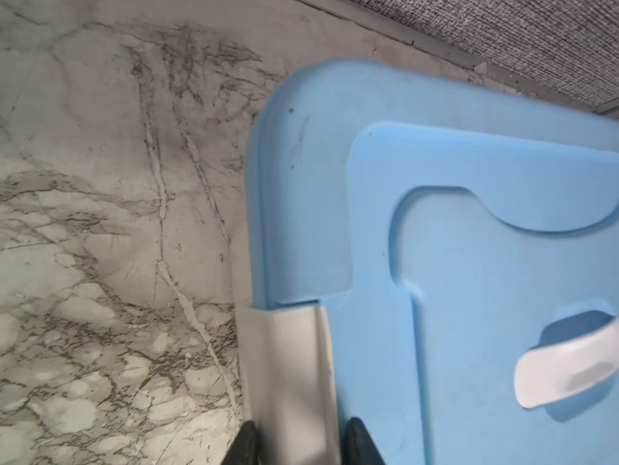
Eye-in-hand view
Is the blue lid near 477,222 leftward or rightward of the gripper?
right
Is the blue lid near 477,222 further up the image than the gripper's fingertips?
yes
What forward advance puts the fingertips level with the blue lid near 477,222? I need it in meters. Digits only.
0.055
